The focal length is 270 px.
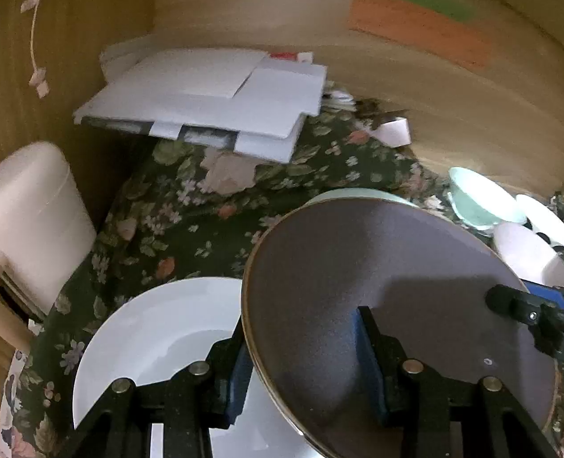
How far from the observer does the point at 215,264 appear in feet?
0.779

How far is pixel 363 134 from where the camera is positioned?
257mm

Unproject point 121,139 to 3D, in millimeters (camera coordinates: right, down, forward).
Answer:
(-185, -104, 262)

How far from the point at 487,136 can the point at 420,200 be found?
0.172 metres

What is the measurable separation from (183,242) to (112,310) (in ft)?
0.323

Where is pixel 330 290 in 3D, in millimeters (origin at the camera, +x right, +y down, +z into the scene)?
(25, 32, 136)

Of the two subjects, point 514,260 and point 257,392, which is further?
point 514,260

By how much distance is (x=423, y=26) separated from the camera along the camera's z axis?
246mm

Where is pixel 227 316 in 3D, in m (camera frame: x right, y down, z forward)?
(-0.042, 0.064, 0.193)

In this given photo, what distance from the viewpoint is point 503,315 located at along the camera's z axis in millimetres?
134

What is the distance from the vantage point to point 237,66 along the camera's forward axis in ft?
0.734

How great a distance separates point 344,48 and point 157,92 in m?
0.238

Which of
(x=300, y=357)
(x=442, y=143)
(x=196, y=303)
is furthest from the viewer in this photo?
(x=442, y=143)

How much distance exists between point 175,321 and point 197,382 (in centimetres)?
12.6

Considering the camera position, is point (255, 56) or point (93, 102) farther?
point (255, 56)

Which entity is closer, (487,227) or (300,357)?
(300,357)

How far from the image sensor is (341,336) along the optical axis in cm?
11.5

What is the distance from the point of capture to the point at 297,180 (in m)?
0.274

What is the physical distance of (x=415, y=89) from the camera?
31.2 cm

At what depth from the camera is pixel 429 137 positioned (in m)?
0.359

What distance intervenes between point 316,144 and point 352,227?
11.2cm

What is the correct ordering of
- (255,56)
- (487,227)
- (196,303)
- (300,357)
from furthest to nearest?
(487,227) > (255,56) > (196,303) > (300,357)

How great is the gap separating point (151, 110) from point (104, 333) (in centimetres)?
16.9
